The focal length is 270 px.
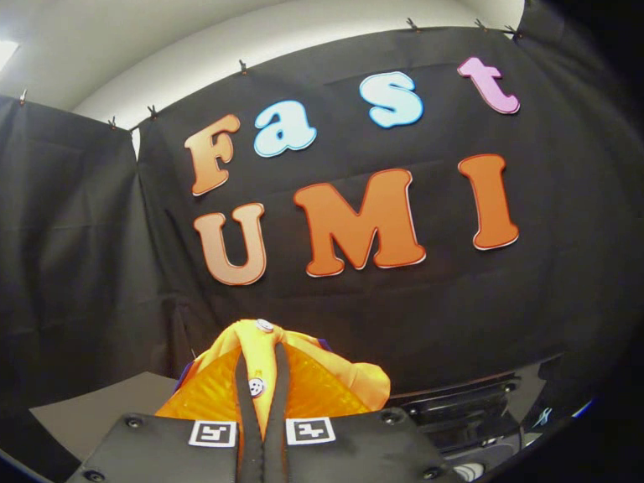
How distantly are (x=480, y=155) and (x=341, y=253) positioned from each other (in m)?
0.58

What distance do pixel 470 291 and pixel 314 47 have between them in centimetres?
124.8

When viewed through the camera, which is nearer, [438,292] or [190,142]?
[438,292]

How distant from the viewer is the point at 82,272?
2.522 feet

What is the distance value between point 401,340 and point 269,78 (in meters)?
1.28

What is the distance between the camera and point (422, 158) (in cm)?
78.4

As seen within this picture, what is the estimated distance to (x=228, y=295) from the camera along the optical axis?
1.05 meters

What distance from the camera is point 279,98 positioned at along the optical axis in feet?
3.16

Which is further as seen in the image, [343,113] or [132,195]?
[132,195]

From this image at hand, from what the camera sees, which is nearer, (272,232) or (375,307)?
(375,307)

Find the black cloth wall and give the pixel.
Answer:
(12, 242)

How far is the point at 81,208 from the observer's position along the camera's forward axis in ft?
2.68

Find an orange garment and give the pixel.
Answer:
[307,380]

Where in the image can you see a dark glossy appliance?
[474,418]

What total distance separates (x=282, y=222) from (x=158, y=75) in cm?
243.0

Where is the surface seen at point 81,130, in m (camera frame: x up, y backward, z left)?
(0.635, -0.838, 1.121)

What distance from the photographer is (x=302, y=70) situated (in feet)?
3.09

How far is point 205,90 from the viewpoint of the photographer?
3.661ft

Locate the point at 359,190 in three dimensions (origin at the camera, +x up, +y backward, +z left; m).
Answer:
(0.180, -0.848, -0.121)

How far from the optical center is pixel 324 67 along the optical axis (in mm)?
910
